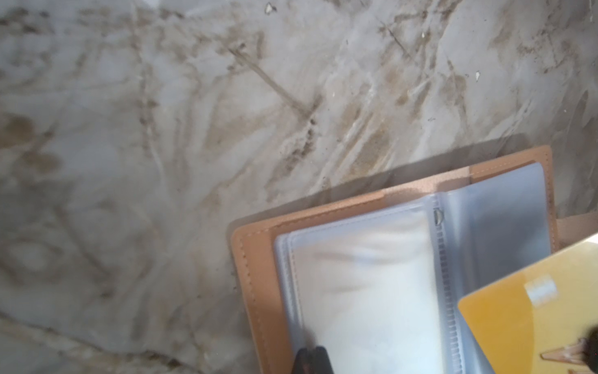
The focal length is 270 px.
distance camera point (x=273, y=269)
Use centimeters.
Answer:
Around 9.4 cm.
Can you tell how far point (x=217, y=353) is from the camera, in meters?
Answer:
Approximately 0.090 m.
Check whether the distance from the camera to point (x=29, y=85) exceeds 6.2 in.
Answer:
Nope.
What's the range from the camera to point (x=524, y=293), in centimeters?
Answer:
Estimated at 9.5 cm.
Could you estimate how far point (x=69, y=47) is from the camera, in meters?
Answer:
About 0.078 m from the camera.
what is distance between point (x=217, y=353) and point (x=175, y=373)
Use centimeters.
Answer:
Estimated: 1.3 cm.
